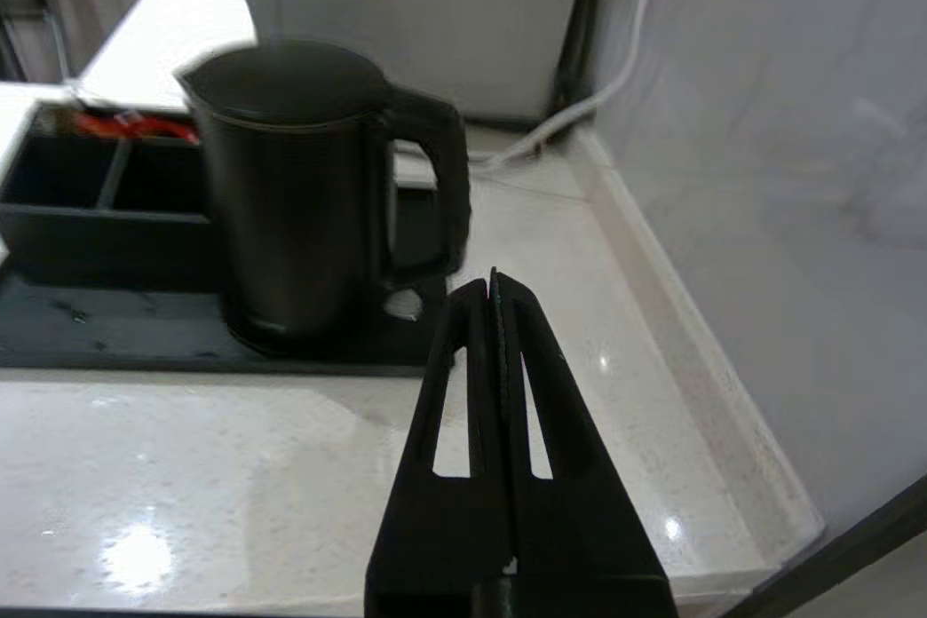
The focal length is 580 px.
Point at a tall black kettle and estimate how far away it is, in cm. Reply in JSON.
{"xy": [300, 110], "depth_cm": 29.3}
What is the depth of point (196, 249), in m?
0.428
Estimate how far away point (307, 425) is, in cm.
37.9
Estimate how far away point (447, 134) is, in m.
0.318
